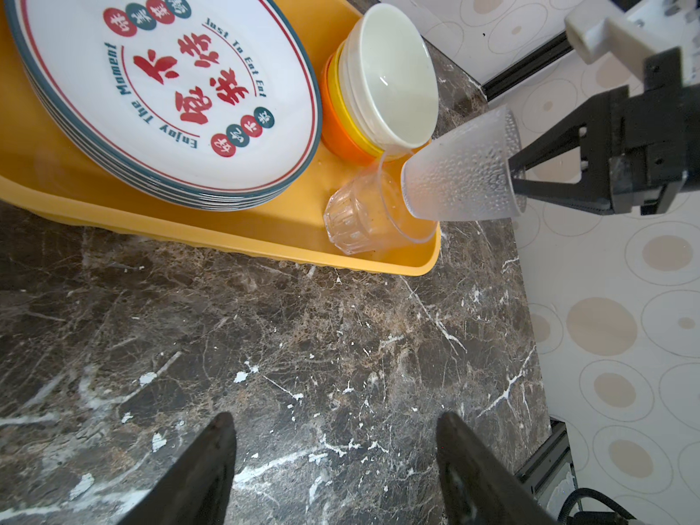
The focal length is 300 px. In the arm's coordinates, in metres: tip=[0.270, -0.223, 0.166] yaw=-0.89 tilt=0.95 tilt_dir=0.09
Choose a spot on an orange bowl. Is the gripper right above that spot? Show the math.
Orange bowl: pixel (342, 134)
Where the gripper would land: (198, 388)
Error right in the image ~ 0.089 m
Error up in the image ~ 0.207 m
Image right, in the arm's axes = (cos(yaw), sin(yaw)) = (cos(-0.89), sin(-0.89)) = (0.629, -0.777)
Image up, in the arm's axes = (-sin(yaw), cos(yaw)) = (0.777, 0.629)
Move = error right * image right + error up * image up = 0.089 * (0.629, -0.777) + 0.207 * (0.777, 0.629) = (0.217, 0.061) m
New position = tip + move = (0.270, -0.223) + (0.217, 0.061) = (0.487, -0.162) m
Length of the move = sqrt(0.217**2 + 0.061**2) = 0.225 m
Lined up (within 0.02 m)? 0.225 >= 0.02, so no
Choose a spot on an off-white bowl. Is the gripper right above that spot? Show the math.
Off-white bowl: pixel (392, 72)
Where the gripper would land: (198, 388)
Error right in the image ~ 0.137 m
Error up in the image ~ 0.285 m
Image right, in the arm's axes = (cos(yaw), sin(yaw)) = (cos(-0.89), sin(-0.89)) = (0.629, -0.777)
Image up, in the arm's axes = (-sin(yaw), cos(yaw)) = (0.777, 0.629)
Move = error right * image right + error up * image up = 0.137 * (0.629, -0.777) + 0.285 * (0.777, 0.629) = (0.308, 0.073) m
New position = tip + move = (0.270, -0.223) + (0.308, 0.073) = (0.578, -0.150) m
Length of the move = sqrt(0.308**2 + 0.073**2) = 0.317 m
Lined up (within 0.02 m)? 0.317 >= 0.02, so no
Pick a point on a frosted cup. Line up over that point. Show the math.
Frosted cup: pixel (460, 173)
Where the gripper would land: (198, 388)
Error right in the image ~ 0.122 m
Error up in the image ~ 0.136 m
Image right, in the arm's axes = (cos(yaw), sin(yaw)) = (cos(-0.89), sin(-0.89)) = (0.629, -0.777)
Image up, in the arm's axes = (-sin(yaw), cos(yaw)) = (0.777, 0.629)
Move = error right * image right + error up * image up = 0.122 * (0.629, -0.777) + 0.136 * (0.777, 0.629) = (0.182, -0.009) m
New position = tip + move = (0.270, -0.223) + (0.182, -0.009) = (0.452, -0.232) m
Length of the move = sqrt(0.182**2 + (-0.009)**2) = 0.182 m
Lined up before the move (within 0.02 m)? 0.182 >= 0.02, so no
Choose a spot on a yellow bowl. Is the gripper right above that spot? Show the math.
Yellow bowl: pixel (335, 91)
Where the gripper would land: (198, 388)
Error right in the image ~ 0.070 m
Error up in the image ~ 0.231 m
Image right, in the arm's axes = (cos(yaw), sin(yaw)) = (cos(-0.89), sin(-0.89)) = (0.629, -0.777)
Image up, in the arm's axes = (-sin(yaw), cos(yaw)) = (0.777, 0.629)
Move = error right * image right + error up * image up = 0.070 * (0.629, -0.777) + 0.231 * (0.777, 0.629) = (0.224, 0.091) m
New position = tip + move = (0.270, -0.223) + (0.224, 0.091) = (0.494, -0.132) m
Length of the move = sqrt(0.224**2 + 0.091**2) = 0.242 m
Lined up (within 0.02 m)? 0.242 >= 0.02, so no
